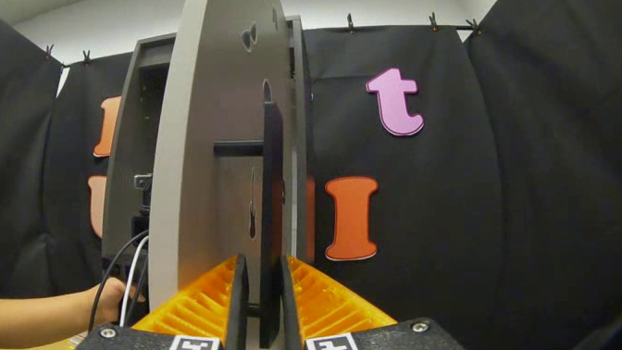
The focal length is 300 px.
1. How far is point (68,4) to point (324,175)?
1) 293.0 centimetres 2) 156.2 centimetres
1) 293.0 centimetres
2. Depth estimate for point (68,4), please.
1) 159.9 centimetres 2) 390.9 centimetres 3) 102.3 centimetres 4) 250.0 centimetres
1) 159.9 centimetres
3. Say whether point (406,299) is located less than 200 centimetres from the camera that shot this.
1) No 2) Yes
2) Yes
